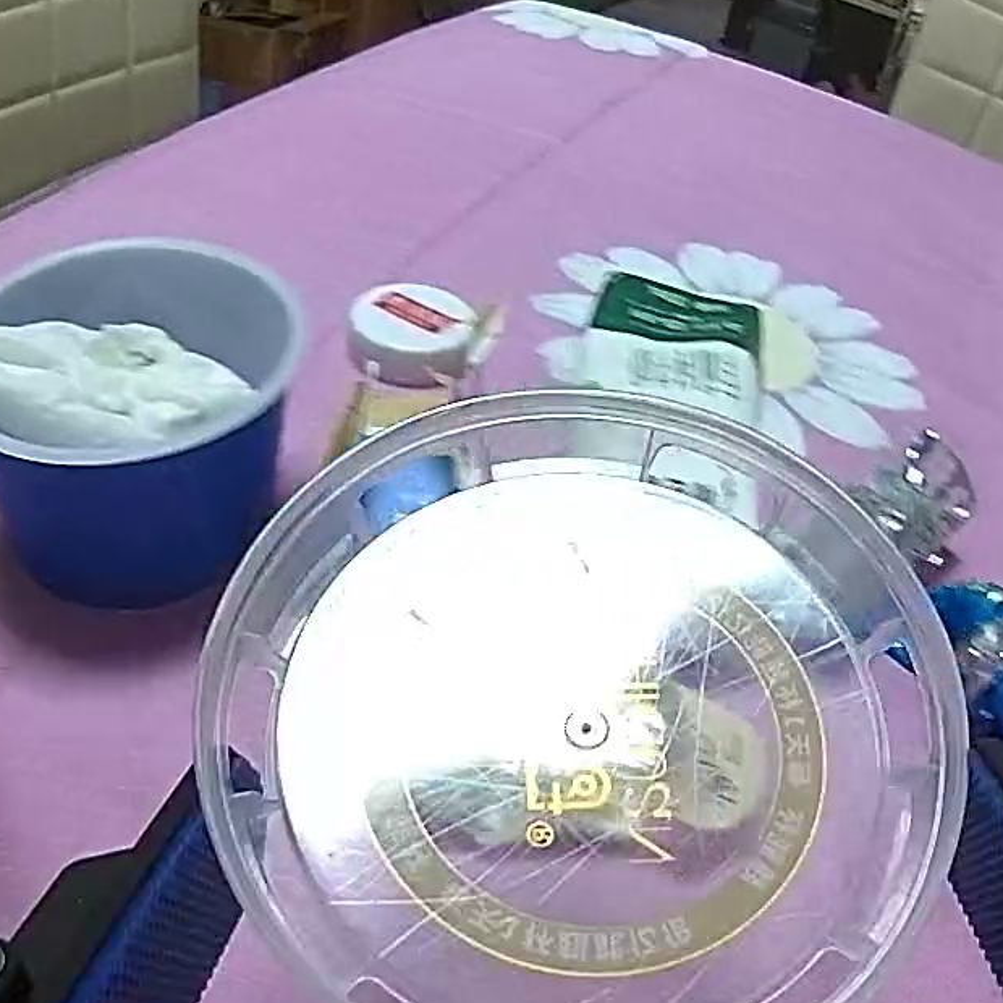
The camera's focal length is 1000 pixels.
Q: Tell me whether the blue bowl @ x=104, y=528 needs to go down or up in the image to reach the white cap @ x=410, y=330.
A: Up
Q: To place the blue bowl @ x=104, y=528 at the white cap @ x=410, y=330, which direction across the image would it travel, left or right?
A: Right
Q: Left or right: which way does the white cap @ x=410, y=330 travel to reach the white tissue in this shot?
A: Left
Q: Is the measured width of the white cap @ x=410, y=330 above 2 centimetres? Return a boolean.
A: True
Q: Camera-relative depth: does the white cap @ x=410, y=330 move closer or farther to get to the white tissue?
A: Closer
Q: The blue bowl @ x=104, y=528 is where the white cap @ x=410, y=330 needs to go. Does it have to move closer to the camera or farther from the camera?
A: Closer
